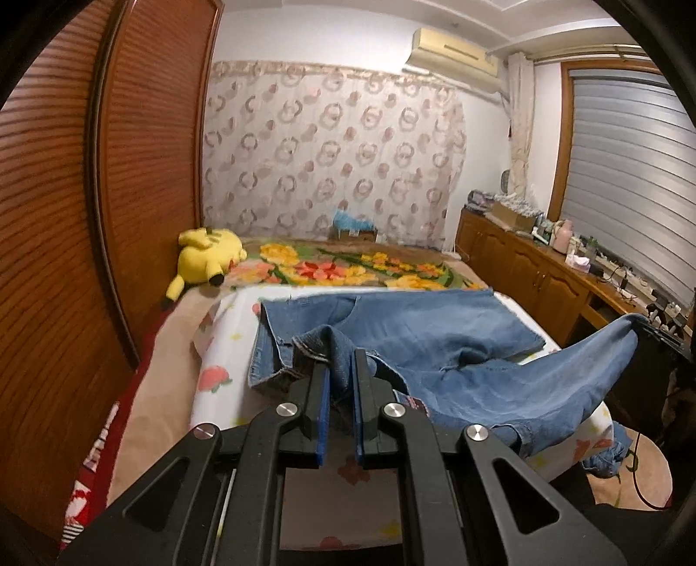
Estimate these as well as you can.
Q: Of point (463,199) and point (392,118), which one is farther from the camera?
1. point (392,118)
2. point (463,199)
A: 2
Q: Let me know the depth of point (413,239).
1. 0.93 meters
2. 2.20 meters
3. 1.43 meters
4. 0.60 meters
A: 2
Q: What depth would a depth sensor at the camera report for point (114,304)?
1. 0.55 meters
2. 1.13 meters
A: 1
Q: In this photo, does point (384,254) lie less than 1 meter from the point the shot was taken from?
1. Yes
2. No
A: 2
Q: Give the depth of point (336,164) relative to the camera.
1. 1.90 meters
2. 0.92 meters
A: 1
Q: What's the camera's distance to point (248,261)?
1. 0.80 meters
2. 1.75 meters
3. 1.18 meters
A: 3
